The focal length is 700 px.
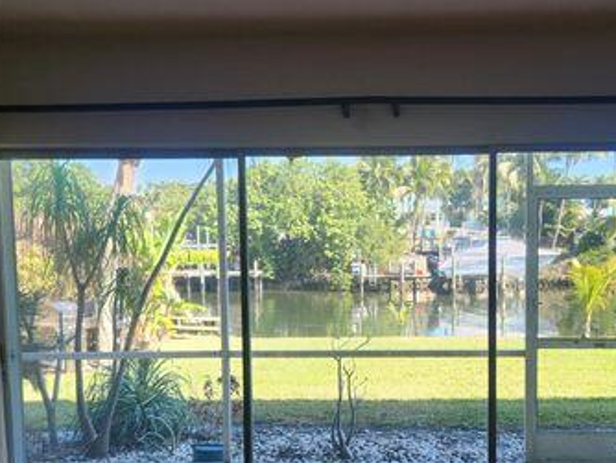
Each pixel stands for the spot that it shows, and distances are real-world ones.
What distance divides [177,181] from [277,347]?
40.2 inches

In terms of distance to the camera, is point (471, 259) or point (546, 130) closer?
point (546, 130)

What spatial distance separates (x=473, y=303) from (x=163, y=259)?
1.68m

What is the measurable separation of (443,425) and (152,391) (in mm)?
1700

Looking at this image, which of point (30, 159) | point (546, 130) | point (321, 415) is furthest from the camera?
point (321, 415)

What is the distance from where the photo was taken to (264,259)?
3.56 metres

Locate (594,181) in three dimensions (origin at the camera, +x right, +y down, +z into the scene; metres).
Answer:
(1.92, -0.34, 4.52)

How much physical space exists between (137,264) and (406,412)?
1738 millimetres

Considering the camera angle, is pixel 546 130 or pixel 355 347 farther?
pixel 355 347

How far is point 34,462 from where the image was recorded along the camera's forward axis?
3.79 m

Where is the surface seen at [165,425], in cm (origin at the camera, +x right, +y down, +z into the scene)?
(-77, 106, 387)

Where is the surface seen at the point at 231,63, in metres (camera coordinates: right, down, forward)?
(-0.32, -0.73, 3.27)

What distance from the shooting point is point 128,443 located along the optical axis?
3.83 metres

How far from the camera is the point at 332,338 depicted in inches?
155

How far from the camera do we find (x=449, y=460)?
431 cm

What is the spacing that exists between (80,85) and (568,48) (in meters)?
2.17

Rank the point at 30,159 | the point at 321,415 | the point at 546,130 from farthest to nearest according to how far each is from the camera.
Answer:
the point at 321,415 > the point at 30,159 > the point at 546,130

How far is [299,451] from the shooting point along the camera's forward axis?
4445 mm

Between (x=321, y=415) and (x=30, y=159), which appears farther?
(x=321, y=415)

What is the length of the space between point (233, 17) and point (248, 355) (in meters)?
1.48

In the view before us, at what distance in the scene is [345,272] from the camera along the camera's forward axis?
12.5ft

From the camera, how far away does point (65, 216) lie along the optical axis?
3.75m

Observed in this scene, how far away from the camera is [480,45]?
10.1 ft
